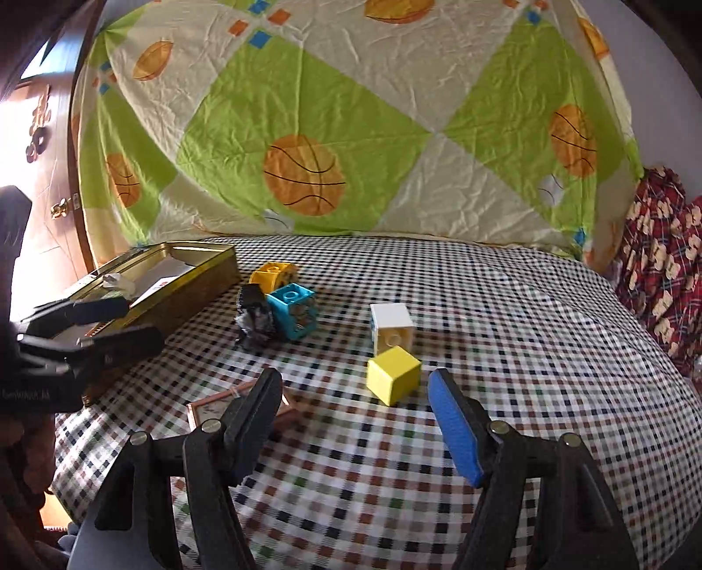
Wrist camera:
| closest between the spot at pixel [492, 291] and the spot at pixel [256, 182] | the spot at pixel [492, 291] |
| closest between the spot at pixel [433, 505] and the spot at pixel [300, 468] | the spot at pixel [433, 505] |
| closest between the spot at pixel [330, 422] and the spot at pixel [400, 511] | the spot at pixel [400, 511] |
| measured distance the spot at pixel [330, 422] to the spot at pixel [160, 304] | 0.214 m |
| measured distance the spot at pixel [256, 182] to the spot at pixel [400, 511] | 0.535 m |
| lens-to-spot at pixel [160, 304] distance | 0.233 m |
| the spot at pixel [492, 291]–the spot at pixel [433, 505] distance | 0.288 m |
